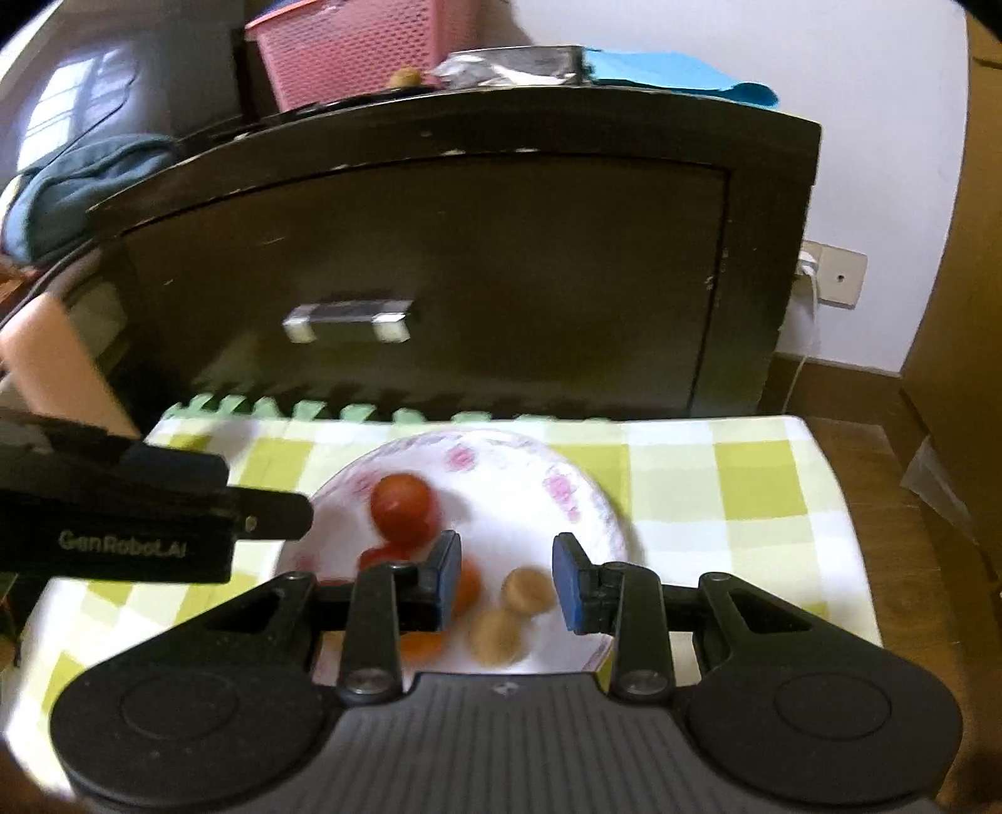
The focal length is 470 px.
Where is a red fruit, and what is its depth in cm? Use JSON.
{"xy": [405, 510], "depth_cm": 23.3}
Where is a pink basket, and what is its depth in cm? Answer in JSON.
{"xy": [314, 69], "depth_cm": 35.9}
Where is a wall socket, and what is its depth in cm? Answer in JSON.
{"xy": [840, 267], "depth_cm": 53.4}
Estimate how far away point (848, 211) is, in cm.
47.9
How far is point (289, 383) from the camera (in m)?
0.355
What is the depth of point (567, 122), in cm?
18.9
